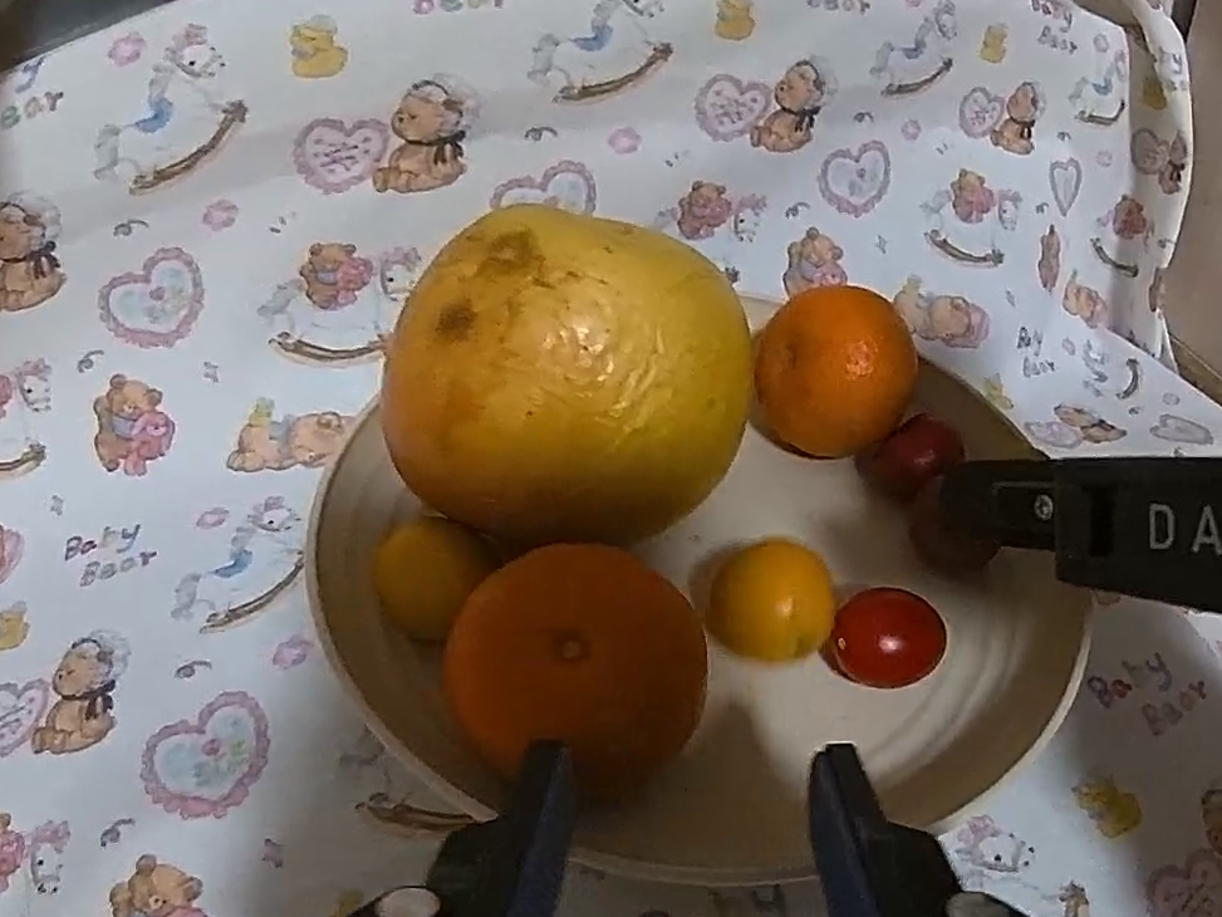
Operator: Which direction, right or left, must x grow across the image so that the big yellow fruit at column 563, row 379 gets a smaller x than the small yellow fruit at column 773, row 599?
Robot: right
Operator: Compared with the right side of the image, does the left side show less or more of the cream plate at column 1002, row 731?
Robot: less
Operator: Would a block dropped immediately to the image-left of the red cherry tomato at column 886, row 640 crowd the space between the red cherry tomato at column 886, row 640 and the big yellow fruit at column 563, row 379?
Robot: yes
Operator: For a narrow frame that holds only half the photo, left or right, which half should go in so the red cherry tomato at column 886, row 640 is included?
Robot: right
